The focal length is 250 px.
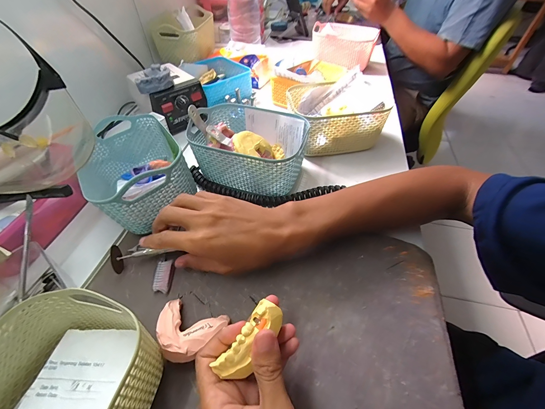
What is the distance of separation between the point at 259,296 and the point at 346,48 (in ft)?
2.133

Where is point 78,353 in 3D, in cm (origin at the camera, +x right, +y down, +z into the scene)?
(-16.7, 12.7, 21.7)

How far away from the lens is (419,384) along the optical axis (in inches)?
8.97

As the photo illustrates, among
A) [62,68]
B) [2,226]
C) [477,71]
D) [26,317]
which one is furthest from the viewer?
[477,71]

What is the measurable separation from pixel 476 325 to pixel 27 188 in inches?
54.60

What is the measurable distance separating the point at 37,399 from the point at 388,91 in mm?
818

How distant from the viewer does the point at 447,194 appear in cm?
29.0

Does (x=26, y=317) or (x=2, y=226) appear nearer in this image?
(x=26, y=317)

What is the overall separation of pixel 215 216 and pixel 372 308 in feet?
0.641

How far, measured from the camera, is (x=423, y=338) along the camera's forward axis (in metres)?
0.254

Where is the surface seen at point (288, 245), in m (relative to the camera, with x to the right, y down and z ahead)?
(0.017, 0.045, 0.271)

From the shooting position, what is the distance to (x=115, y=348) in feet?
0.715

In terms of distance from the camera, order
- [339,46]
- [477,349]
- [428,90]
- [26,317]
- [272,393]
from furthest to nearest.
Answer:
1. [428,90]
2. [339,46]
3. [477,349]
4. [26,317]
5. [272,393]

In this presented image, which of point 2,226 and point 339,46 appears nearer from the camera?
point 2,226

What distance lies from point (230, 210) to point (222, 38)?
710 millimetres

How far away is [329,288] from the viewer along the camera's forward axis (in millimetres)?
288

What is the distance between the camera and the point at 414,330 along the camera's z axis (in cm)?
25.9

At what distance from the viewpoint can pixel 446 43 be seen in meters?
0.760

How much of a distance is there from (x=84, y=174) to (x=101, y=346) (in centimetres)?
20.0

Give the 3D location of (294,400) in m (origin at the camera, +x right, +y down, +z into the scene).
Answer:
(0.019, 0.171, 0.221)

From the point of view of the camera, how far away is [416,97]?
3.200 ft

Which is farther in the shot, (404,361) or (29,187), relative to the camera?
(29,187)

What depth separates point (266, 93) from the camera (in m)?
0.619
